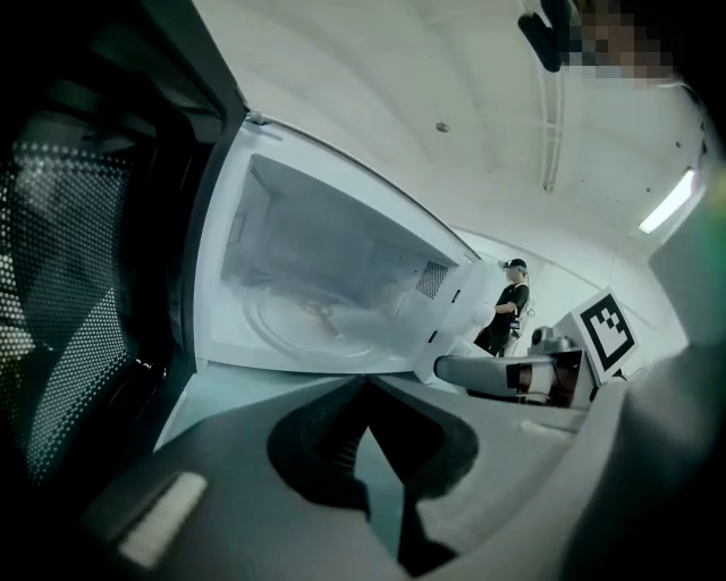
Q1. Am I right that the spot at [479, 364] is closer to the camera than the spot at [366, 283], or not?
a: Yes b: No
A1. a

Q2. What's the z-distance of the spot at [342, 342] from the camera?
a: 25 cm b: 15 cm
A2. a

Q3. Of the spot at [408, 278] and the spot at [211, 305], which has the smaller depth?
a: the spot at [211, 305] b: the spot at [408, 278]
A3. a

